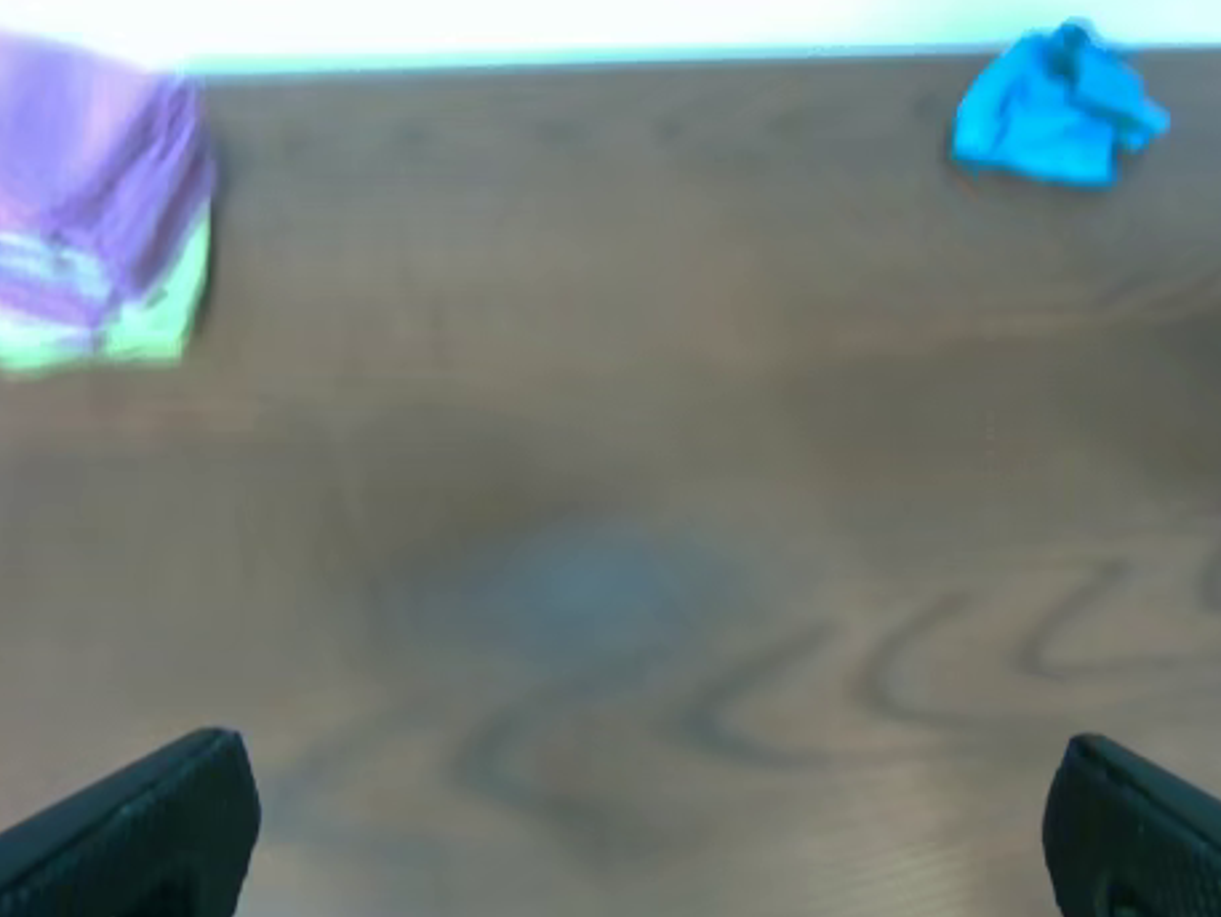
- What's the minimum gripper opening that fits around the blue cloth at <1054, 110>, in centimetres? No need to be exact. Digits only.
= 14
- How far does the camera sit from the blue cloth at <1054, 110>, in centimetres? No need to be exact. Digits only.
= 72
